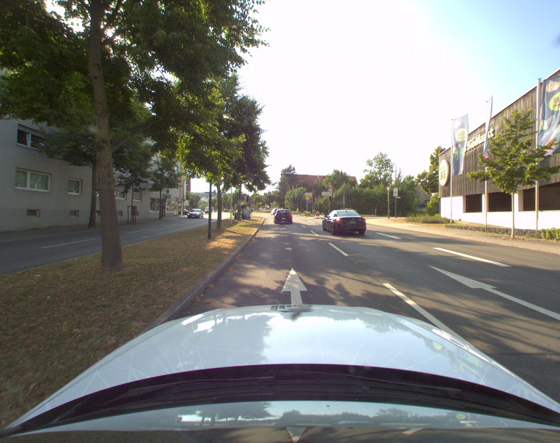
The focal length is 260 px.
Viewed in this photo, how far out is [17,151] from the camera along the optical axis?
54.7 feet

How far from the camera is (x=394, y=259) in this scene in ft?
24.7

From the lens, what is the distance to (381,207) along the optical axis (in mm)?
53349

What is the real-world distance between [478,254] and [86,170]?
28045 mm

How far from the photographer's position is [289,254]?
879 centimetres

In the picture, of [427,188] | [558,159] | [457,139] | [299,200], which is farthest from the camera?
[299,200]

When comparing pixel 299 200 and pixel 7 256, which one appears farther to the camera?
pixel 299 200

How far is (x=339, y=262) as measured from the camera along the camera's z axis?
730 cm

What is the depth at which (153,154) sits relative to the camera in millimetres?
8976

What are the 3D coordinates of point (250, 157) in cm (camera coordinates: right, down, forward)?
(-185, -412, 1654)

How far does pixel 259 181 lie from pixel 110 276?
884 inches

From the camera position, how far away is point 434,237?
514 inches

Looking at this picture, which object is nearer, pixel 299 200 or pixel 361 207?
pixel 361 207

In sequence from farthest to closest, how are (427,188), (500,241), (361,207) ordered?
1. (361,207)
2. (427,188)
3. (500,241)

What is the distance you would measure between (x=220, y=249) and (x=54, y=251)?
633 centimetres

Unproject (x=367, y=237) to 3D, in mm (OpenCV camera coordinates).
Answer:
(4493, 783, 13216)

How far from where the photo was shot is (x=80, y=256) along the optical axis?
883 cm

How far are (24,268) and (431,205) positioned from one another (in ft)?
181

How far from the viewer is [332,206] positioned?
59623 mm

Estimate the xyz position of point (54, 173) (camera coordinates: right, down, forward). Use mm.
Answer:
(-16629, -3567, 19537)

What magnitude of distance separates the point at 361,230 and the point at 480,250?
530cm

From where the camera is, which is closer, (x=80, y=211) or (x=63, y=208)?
(x=63, y=208)

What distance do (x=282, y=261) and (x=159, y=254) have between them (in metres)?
3.93
